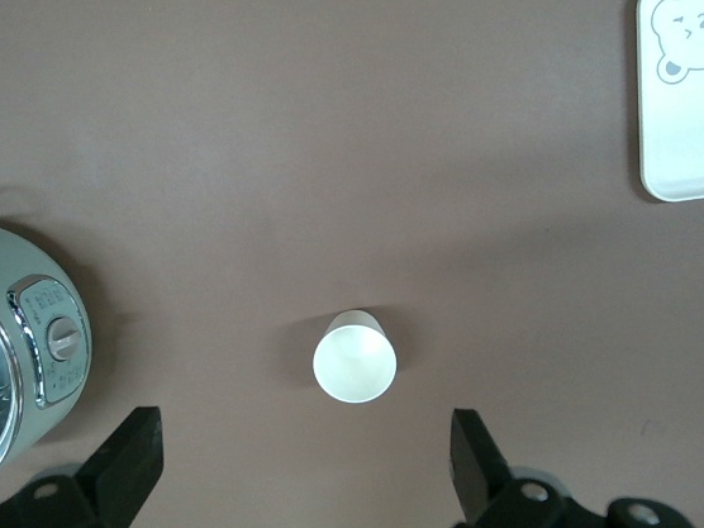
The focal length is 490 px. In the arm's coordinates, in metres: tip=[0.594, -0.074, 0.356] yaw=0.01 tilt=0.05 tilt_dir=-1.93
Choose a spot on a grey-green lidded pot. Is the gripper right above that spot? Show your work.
Grey-green lidded pot: pixel (4, 270)
Where the gripper would land: (333, 262)
Offset right in the image ≈ -0.298 m
Offset up in the image ≈ 0.012 m
Image right, in the arm's axes = (cos(yaw), sin(yaw)) = (cos(0.01), sin(0.01)) = (1.000, 0.010)
Image up, in the arm's axes = (-sin(yaw), cos(yaw)) = (-0.010, 1.000)
Move = offset right × image right + offset up × image up = -0.298 × (1.000, 0.010) + 0.012 × (-0.010, 1.000) = (-0.298, 0.009) m
Goal = tip + move = (0.594, -0.074) + (-0.298, 0.009) = (0.296, -0.065) m
Length of the move = √((-0.298)² + 0.009²) = 0.298 m
Lined up (within 0.02 m)? 0.298 ≥ 0.02, so no
